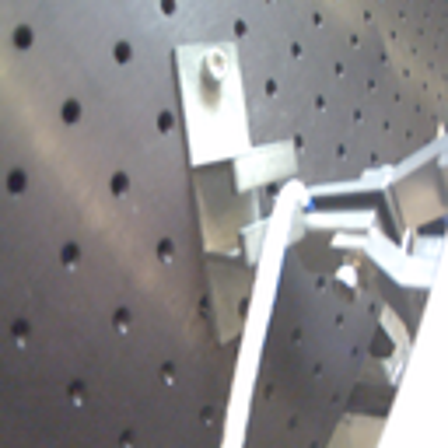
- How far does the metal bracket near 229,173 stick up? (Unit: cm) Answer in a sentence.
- The metal bracket near 229,173 stands 3 cm high.
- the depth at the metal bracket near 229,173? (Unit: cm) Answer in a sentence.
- Measured from the camera, the metal bracket near 229,173 is 12 cm away.
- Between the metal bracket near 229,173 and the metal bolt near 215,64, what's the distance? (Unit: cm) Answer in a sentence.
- Between the metal bracket near 229,173 and the metal bolt near 215,64, the distance is 4 cm.
